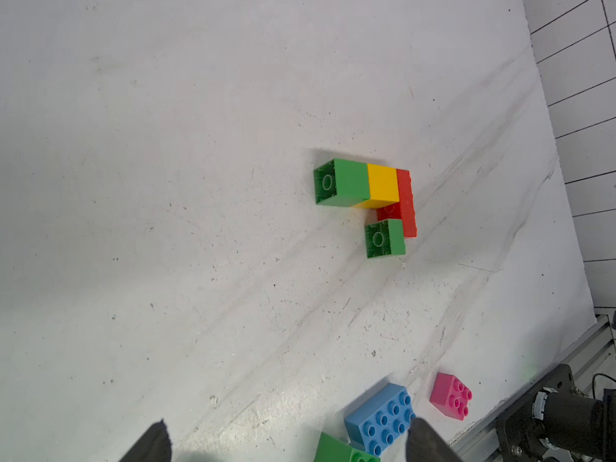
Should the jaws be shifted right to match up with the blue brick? yes
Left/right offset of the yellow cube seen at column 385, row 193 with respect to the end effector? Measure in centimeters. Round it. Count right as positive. 10
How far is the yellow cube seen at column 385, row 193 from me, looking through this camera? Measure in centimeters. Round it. 32
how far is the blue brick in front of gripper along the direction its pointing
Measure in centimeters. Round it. 13
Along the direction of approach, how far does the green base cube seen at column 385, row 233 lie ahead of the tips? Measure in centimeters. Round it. 23
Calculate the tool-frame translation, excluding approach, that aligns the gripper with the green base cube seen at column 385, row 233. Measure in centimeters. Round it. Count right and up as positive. (10, -5)
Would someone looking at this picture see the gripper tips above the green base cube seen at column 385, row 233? no
